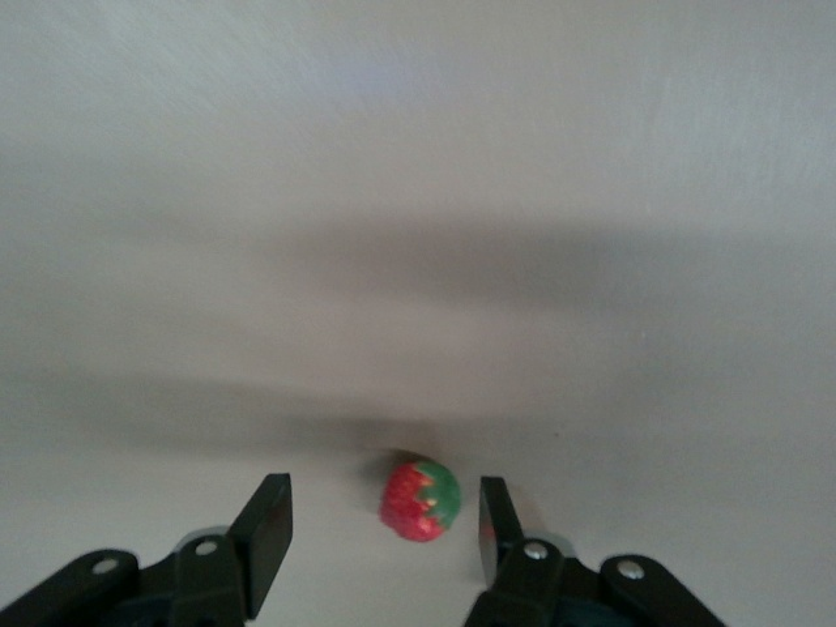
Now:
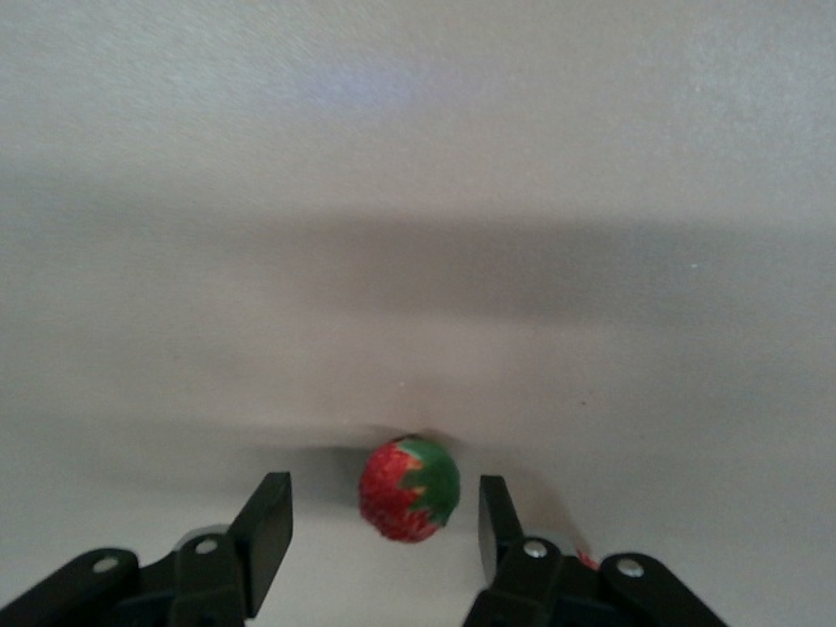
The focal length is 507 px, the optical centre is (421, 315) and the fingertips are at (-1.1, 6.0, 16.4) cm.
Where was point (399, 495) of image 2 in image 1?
[416, 505]
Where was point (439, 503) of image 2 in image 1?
[446, 509]
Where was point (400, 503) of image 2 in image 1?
[415, 512]
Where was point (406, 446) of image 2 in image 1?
[419, 466]
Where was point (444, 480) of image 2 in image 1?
[451, 490]
